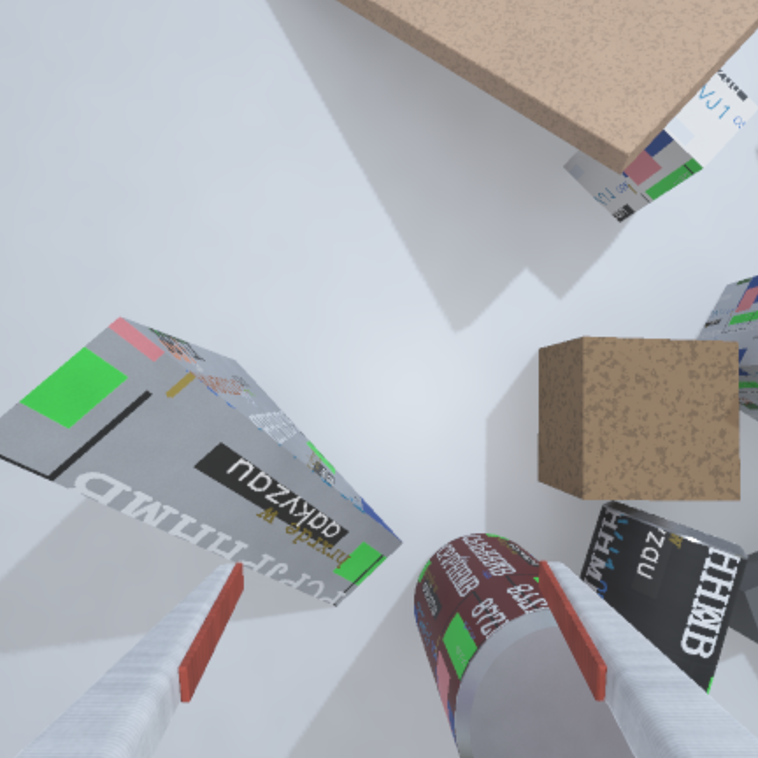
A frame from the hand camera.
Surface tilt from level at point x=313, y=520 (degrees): 47
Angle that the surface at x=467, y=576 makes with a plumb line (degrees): 0
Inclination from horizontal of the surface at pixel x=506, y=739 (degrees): 0
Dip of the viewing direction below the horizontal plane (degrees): 85
